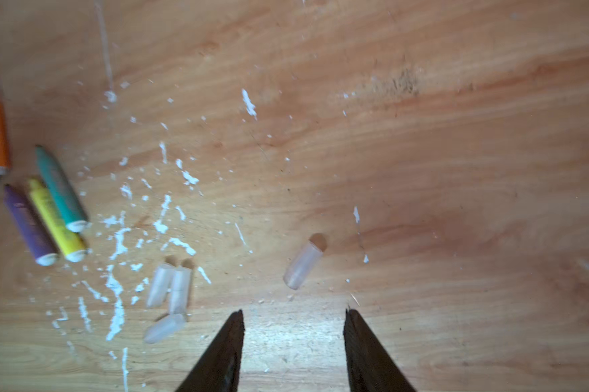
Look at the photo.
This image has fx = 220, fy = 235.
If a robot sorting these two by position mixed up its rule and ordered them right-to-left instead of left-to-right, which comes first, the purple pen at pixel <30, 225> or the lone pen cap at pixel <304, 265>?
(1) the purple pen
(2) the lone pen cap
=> (2) the lone pen cap
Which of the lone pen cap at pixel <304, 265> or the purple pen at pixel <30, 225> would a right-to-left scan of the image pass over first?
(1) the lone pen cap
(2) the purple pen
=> (1) the lone pen cap
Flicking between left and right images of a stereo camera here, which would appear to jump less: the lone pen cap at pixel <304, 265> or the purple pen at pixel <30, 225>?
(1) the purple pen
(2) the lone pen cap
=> (1) the purple pen
